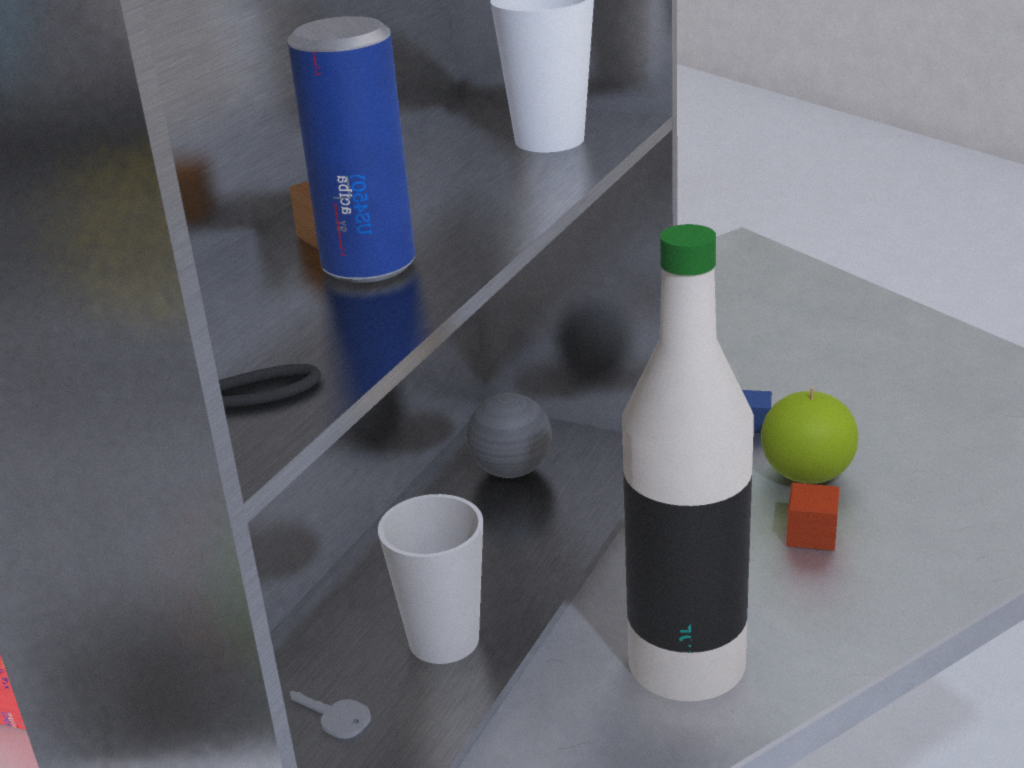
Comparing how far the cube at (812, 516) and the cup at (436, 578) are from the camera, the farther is the cube.
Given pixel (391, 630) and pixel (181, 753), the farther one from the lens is pixel (391, 630).
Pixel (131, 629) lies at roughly 60.1 cm from the camera.
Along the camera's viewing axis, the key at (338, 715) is 81.0 cm out.
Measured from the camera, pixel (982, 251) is 354.0 cm away.
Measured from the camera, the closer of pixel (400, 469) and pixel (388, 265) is pixel (388, 265).
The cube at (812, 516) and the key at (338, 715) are 36.1 cm apart.
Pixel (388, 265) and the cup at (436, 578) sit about 20.8 cm from each other.
